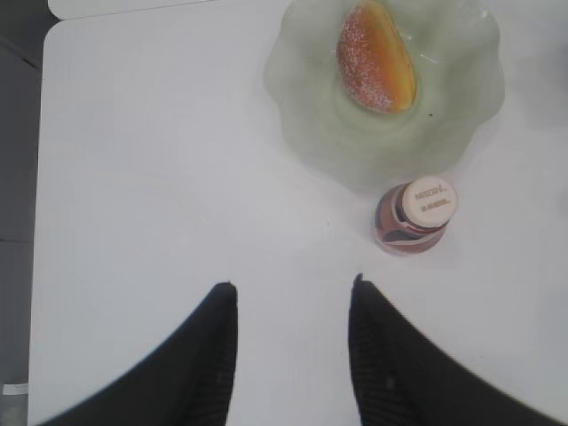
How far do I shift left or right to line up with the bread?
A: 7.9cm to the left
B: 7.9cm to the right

B

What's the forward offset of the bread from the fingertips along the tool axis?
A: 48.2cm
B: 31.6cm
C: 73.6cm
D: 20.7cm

B

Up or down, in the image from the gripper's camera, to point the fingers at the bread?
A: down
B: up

B

